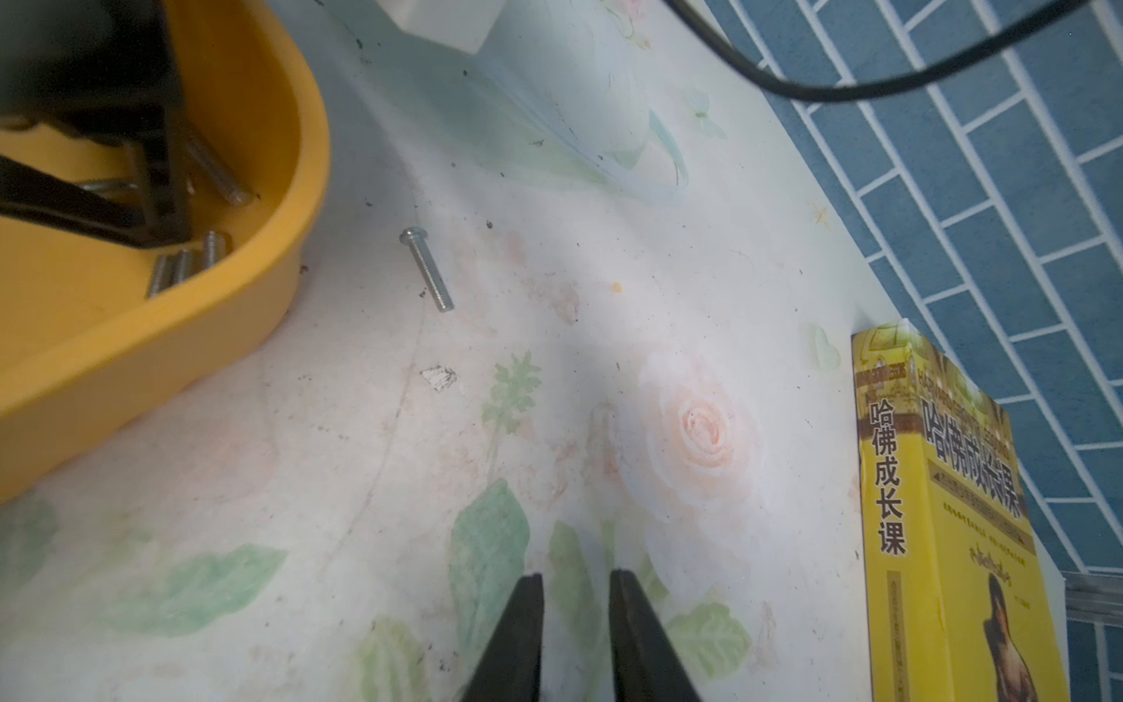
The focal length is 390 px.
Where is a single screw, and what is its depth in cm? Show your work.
Location: (428, 271)
Edges: (408, 227), (453, 309)
Apparent size = √((453 - 408)² + (309 - 227)²) = 94 px
Physical size ≈ 3.8 cm
Distance from the camera = focal length · physical size / apparent size = 390 · 3.8 / 94 = 15.8 cm
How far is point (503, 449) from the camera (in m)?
0.163
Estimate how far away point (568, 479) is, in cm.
17.4
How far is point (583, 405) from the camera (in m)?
0.188
